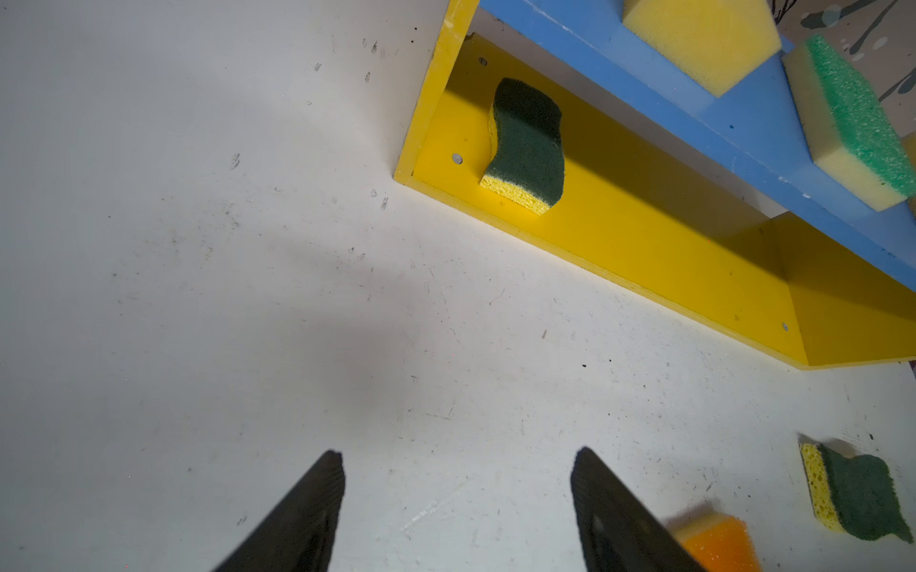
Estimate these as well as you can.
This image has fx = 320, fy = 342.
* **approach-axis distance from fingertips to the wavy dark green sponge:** 9 inches
